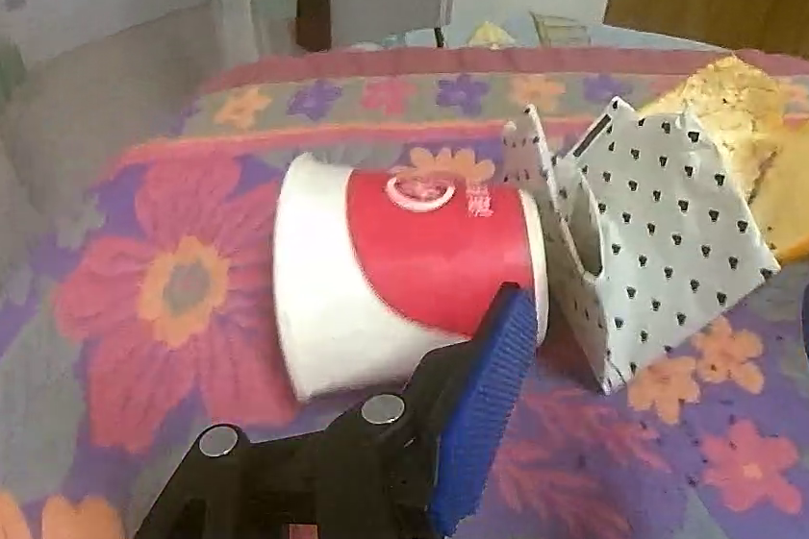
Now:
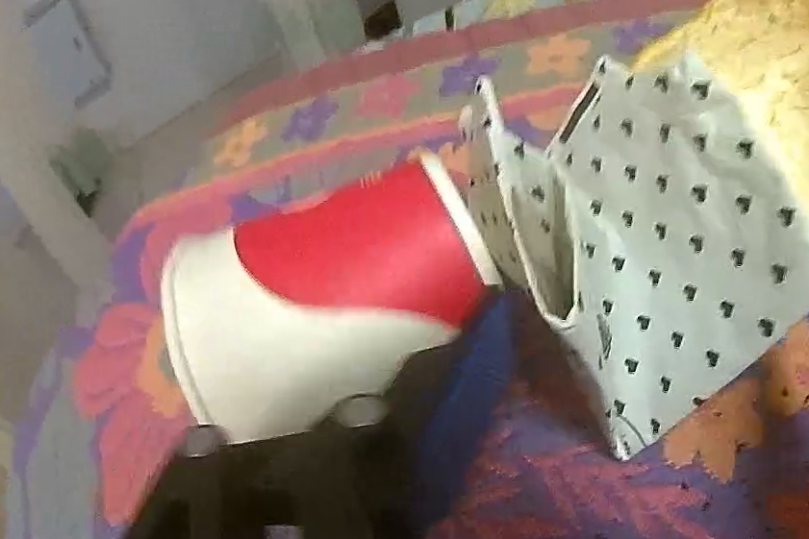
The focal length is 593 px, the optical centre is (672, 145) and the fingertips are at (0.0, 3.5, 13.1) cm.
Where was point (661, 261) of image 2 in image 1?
[648, 249]
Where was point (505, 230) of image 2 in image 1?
[549, 216]
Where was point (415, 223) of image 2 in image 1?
[491, 211]
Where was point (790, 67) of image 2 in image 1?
[729, 138]
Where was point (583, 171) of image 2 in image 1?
[595, 180]
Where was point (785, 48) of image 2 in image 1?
[728, 123]
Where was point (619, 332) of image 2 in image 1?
[612, 298]
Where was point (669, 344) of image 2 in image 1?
[649, 307]
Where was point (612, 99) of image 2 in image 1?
[624, 132]
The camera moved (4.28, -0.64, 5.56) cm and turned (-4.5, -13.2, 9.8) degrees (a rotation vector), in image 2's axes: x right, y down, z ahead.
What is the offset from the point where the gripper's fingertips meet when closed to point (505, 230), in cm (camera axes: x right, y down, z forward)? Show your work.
Same point in image 1: (549, 216)
Lens distortion: small
With the camera's turn undone = (549, 216) rotated by (4.5, 13.2, -9.8) degrees = (697, 176)
Shift in x = 697 - 505 = 192 px
Pixels from centre = 697 - 672 = 25 px
Depth = (focal length * move right - pixels from centre * move ahead) / shift = (593 * 4.28 - 25 * 5.56) / 192 = (2538.04 - 139) / 192 = 2399.04 / 192 = 12.5 cm
Right of the camera: about -3.7 cm
Down from the camera: about 1.8 cm
From the fingertips = (right, down, depth) - fingertips = (-3.7, 1.8, 12.5) - (0.0, 3.5, 13.1) = (-3.7, -1.7, -0.6) cm
Is that point where the fingertips would close? maybe
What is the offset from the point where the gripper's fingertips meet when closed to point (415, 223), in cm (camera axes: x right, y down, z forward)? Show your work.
Same point in image 1: (491, 211)
Lens distortion: significant, but it mostly cancels in the depth
With the camera's turn undone = (491, 211) rotated by (4.5, 13.2, -9.8) degrees = (642, 180)
Shift in x = 642 - 415 = 227 px
Pixels from centre = 642 - 672 = -30 px
Depth = (focal length * move right - pixels from centre * move ahead) / shift = (593 * 4.28 - (-30) * 5.56) / 227 = (2538.04 - (-166.8)) / 227 = 2704.84 / 227 = 11.9 cm
Right of the camera: about -5.6 cm
Down from the camera: about 1.7 cm
From the fingertips = (right, down, depth) - fingertips = (-5.6, 1.7, 11.9) - (0.0, 3.5, 13.1) = (-5.6, -1.8, -1.2) cm
Is that point where the fingertips would close? no
